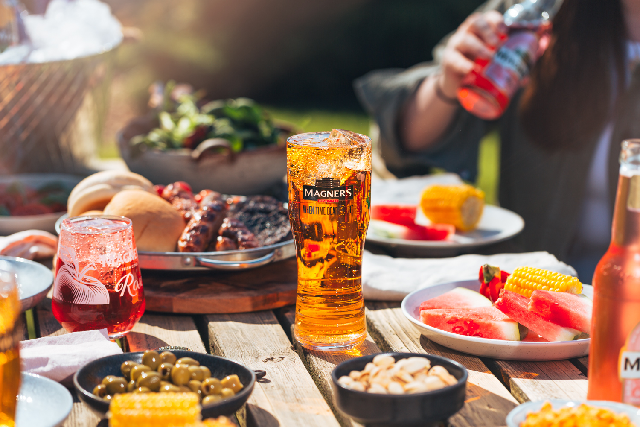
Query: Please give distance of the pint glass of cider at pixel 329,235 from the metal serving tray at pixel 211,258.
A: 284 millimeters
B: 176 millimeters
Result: B
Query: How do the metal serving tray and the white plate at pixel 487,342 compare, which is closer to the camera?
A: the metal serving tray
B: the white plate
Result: B
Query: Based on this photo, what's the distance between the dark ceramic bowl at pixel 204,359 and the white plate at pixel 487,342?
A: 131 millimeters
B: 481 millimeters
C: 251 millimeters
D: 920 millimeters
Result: C
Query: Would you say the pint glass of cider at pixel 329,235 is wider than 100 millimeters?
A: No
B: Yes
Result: A
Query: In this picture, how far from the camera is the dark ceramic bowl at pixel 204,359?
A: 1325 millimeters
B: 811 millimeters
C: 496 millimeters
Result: B
